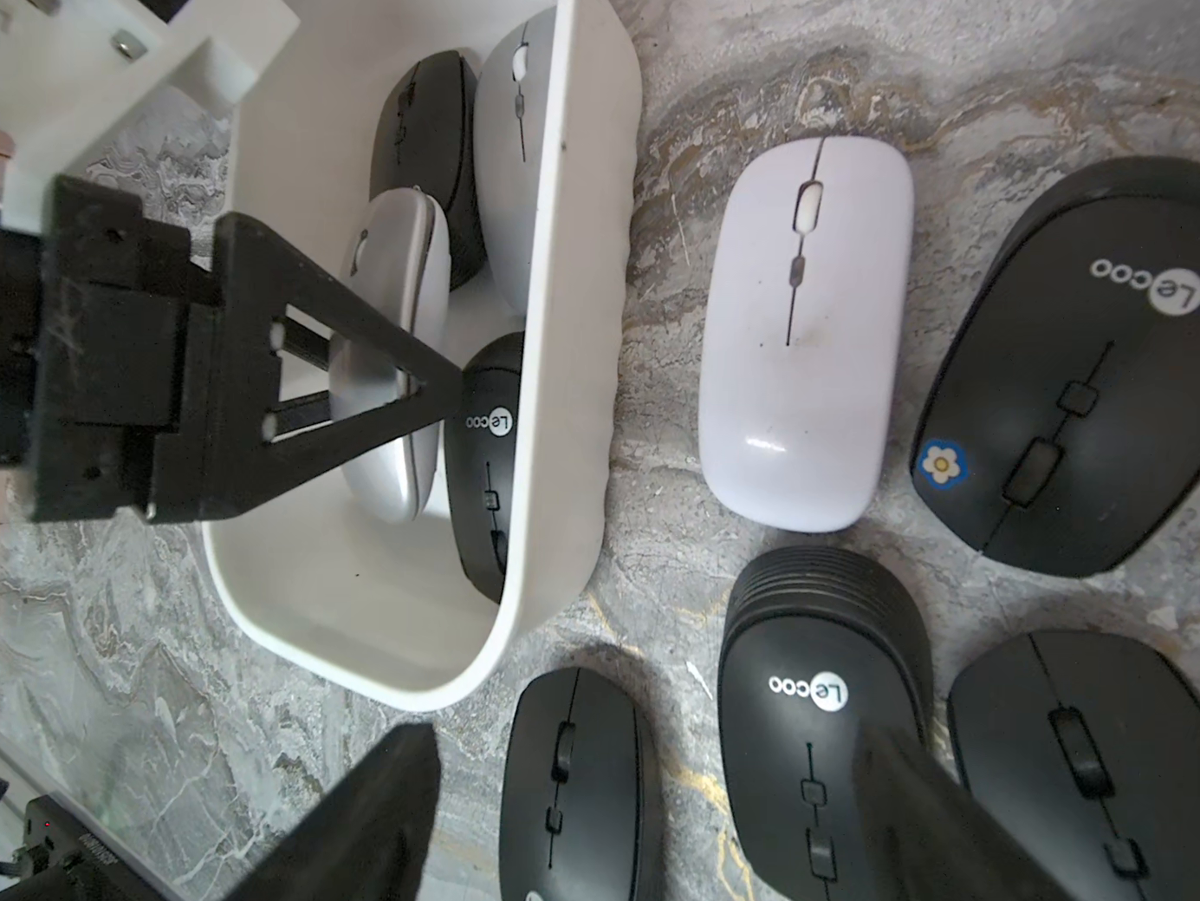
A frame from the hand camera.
In camera-relative terms, what left/right, up/down and forward/back movement carries the white mouse seen at (398, 257) to the position of the mice seen at (801, 332)? Report lengths in centimeters.

right: 12.5; down: 2.6; back: 2.2

In terms of the image's left and right, which way does the black mouse seen at (1119, 339) go to reach the grey mouse seen at (513, 87)?

left

The grey mouse seen at (513, 87) is fixed in place. Closer to the camera or farther from it: which way does the black mouse seen at (1119, 339) have to go to reach it?

farther

